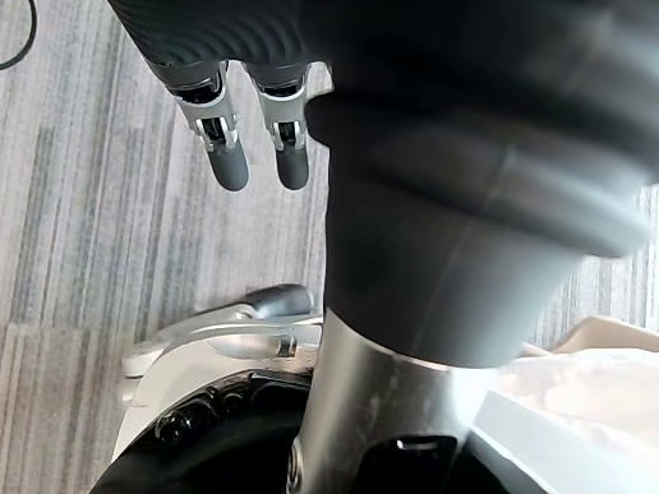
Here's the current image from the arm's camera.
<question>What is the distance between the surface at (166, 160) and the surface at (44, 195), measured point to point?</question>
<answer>about 16.2 centimetres</answer>
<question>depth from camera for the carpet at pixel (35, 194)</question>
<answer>about 51.1 centimetres</answer>
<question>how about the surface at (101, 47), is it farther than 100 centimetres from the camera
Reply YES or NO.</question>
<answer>NO</answer>
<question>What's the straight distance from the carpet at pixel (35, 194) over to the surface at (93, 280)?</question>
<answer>about 13.6 centimetres</answer>
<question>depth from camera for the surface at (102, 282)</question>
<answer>about 51.5 centimetres</answer>
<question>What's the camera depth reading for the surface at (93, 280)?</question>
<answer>about 51.3 centimetres</answer>
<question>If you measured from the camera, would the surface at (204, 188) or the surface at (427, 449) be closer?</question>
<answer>the surface at (427, 449)</answer>
